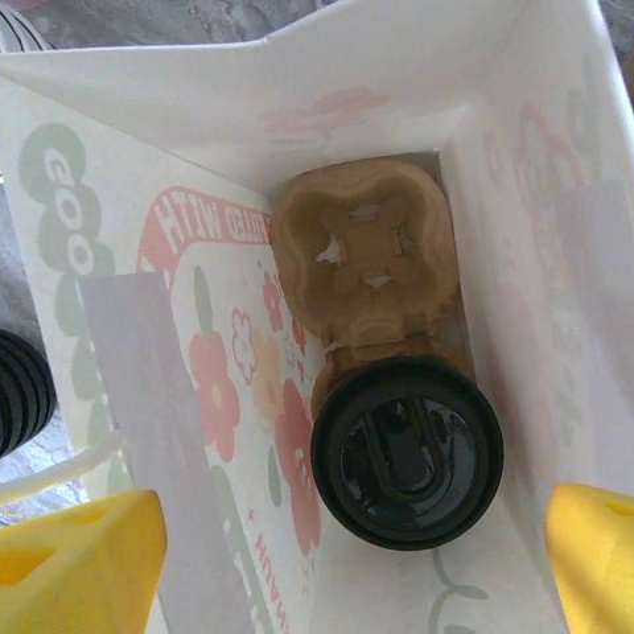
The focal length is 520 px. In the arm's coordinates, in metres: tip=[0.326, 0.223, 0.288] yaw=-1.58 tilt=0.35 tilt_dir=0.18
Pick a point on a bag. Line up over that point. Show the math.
Bag: pixel (547, 159)
Going straight down, the gripper lands at: (376, 366)
Offset right in the image: about 0.046 m
Offset up in the image: about 0.070 m
Image right, in the arm's axes = (cos(yaw), sin(yaw)) = (cos(-1.58), sin(-1.58)) = (-0.009, -1.000)
Image up, in the arm's axes = (-sin(yaw), cos(yaw)) = (1.000, -0.009)
Move = offset right * image right + offset up * image up = 0.046 * (-0.009, -1.000) + 0.070 * (1.000, -0.009) = (0.070, -0.047) m
New position = tip + move = (0.326, 0.223) + (0.070, -0.047) = (0.396, 0.176) m
Distance to move = sqrt(0.070^2 + (-0.047)^2) = 0.084 m
Lined up before moving (within 0.02 m)? 0.084 >= 0.02, so no
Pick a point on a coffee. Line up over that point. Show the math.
Coffee: pixel (407, 452)
Going straight down, the gripper lands at: (376, 366)
Offset right in the image: about 0.013 m
Offset up in the image: about -0.038 m
Image right, in the arm's axes = (cos(yaw), sin(yaw)) = (cos(-1.58), sin(-1.58)) = (-0.009, -1.000)
Image up, in the arm's axes = (-sin(yaw), cos(yaw)) = (1.000, -0.009)
Move = offset right * image right + offset up * image up = 0.013 * (-0.009, -1.000) + (-0.038) * (1.000, -0.009) = (-0.038, -0.013) m
New position = tip + move = (0.326, 0.223) + (-0.038, -0.013) = (0.288, 0.210) m
Distance to move = sqrt((-0.038)^2 + (-0.013)^2) = 0.040 m
Lined up before moving (within 0.02 m)? 0.040 >= 0.02, so no
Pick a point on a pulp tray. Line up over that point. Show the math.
Pulp tray: pixel (355, 251)
Going straight down, the gripper lands at: (376, 366)
Offset right in the image: about -0.015 m
Offset up in the image: about 0.055 m
Image right, in the arm's axes = (cos(yaw), sin(yaw)) = (cos(-1.58), sin(-1.58)) = (-0.009, -1.000)
Image up, in the arm's axes = (-sin(yaw), cos(yaw)) = (1.000, -0.009)
Move = offset right * image right + offset up * image up = -0.015 * (-0.009, -1.000) + 0.055 * (1.000, -0.009) = (0.055, 0.015) m
New position = tip + move = (0.326, 0.223) + (0.055, 0.015) = (0.381, 0.238) m
Distance to move = sqrt(0.055^2 + 0.015^2) = 0.057 m
Lined up before moving (within 0.02 m)? 0.057 >= 0.02, so no
